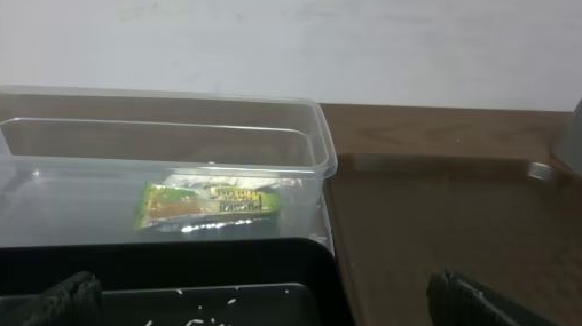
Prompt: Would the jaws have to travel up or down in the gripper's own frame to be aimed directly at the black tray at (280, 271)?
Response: down

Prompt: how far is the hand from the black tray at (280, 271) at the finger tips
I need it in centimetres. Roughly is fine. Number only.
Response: 21

